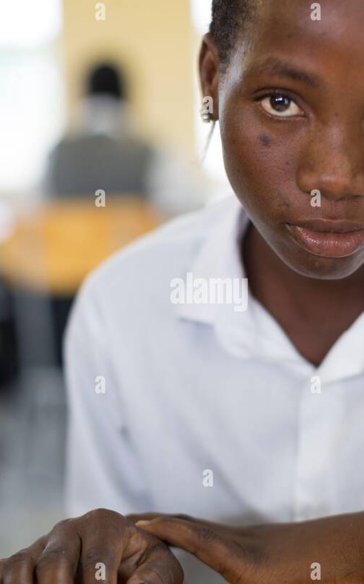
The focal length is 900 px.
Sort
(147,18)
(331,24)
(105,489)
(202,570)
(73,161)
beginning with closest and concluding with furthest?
(331,24), (202,570), (105,489), (73,161), (147,18)

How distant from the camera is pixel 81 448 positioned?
1.11m

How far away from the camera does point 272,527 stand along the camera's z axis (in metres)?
0.77

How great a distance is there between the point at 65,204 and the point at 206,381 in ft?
6.70

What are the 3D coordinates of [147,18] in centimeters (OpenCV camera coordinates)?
(-19, -153, 512)

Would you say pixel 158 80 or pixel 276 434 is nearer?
pixel 276 434

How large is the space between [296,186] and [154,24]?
460cm

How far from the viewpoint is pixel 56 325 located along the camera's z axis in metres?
2.69

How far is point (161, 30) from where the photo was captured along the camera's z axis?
5.11m

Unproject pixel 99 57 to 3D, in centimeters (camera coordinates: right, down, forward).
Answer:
(-46, -131, 515)

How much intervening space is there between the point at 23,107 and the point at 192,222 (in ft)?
14.1

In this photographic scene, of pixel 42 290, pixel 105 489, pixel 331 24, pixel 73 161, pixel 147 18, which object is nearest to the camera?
pixel 331 24

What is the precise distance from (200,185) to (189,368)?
3.42 m

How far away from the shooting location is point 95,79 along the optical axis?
3992 mm

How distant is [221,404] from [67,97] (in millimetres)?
4426

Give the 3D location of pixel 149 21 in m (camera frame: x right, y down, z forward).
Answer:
(-0.18, -1.51, 5.11)

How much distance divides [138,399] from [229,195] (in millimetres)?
271

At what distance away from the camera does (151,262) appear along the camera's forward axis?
110 centimetres

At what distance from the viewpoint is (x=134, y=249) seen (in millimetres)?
1129

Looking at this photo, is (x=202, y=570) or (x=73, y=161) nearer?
(x=202, y=570)

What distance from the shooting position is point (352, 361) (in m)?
0.94

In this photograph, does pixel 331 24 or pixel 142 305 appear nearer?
pixel 331 24

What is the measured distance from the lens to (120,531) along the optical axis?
0.71 m
